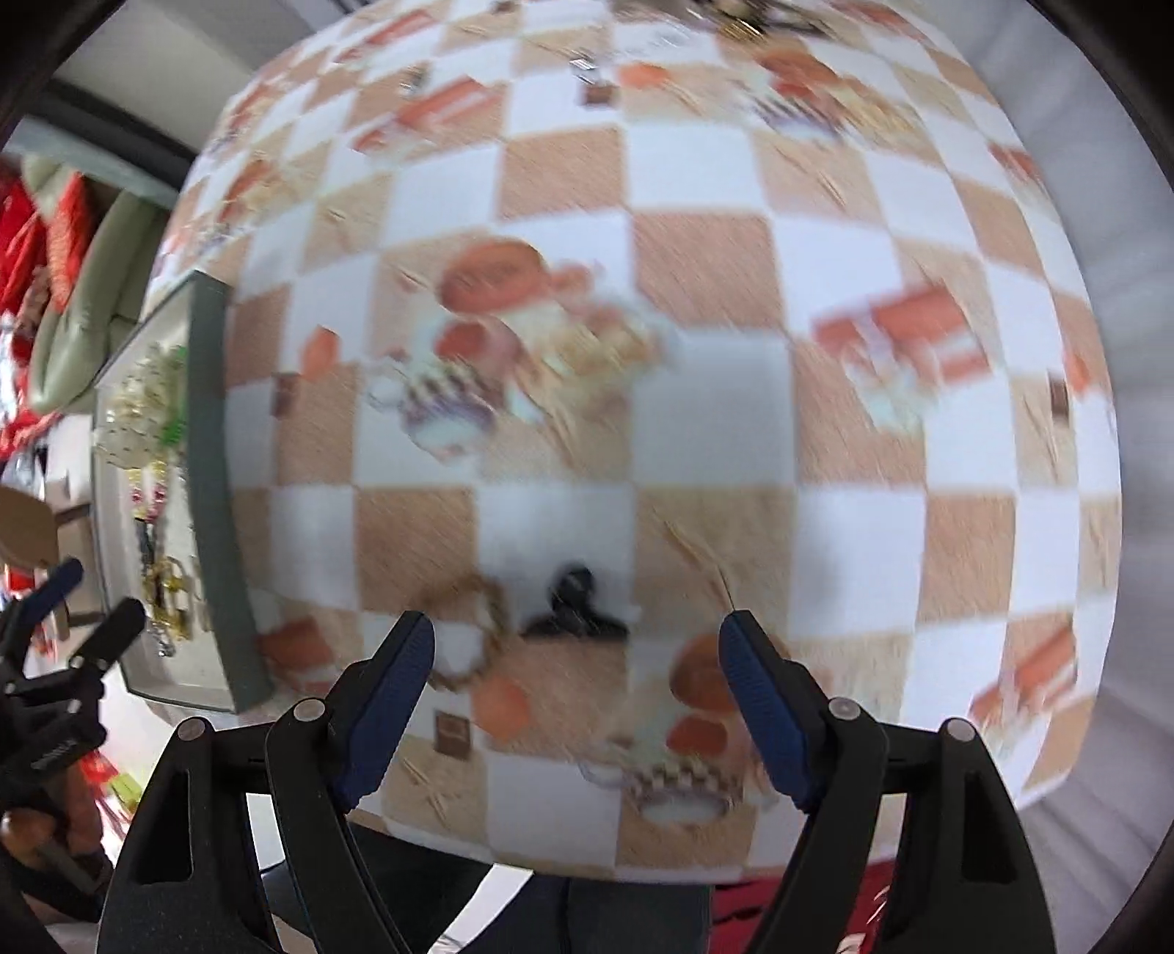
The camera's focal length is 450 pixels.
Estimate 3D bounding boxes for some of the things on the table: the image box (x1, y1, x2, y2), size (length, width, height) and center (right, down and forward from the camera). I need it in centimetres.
1. black hair claw clip: [522, 565, 629, 641], [4.2, 2.9, 1.6], [-0.6, 5.1, 17.5] cm

